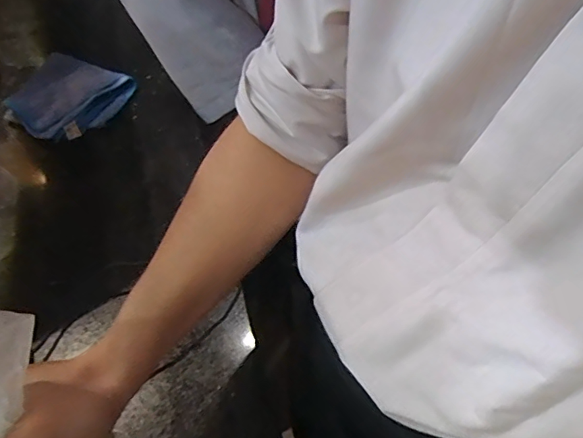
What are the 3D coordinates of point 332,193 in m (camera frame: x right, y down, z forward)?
(0.025, -0.016, 0.308)

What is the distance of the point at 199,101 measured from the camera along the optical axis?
2.294 ft

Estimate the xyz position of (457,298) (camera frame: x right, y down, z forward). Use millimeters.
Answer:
(80, 39, 245)

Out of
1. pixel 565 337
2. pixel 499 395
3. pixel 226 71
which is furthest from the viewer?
pixel 226 71

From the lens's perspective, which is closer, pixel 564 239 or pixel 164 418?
pixel 564 239

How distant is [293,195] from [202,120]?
0.397 meters

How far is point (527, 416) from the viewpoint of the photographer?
22.0 cm

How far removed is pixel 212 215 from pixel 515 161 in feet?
0.666

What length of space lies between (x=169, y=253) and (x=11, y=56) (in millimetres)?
669

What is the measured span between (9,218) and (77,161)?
11.4cm

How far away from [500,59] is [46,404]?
0.281 meters

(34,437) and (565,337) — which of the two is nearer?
(565,337)

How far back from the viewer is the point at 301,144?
0.362 m

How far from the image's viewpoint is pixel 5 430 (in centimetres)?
25.1

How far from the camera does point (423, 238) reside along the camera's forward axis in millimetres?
267

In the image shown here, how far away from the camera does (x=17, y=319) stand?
0.248m

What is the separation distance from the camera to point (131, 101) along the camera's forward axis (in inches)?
28.55

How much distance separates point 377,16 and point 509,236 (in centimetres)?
12.7

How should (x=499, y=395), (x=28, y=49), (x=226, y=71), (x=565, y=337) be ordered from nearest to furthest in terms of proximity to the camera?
(x=565, y=337), (x=499, y=395), (x=226, y=71), (x=28, y=49)

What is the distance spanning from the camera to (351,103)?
318mm

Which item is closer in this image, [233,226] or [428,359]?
[428,359]

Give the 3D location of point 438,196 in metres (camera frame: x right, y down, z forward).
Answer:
(0.075, -0.012, 0.257)

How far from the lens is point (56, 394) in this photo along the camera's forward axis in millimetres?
272
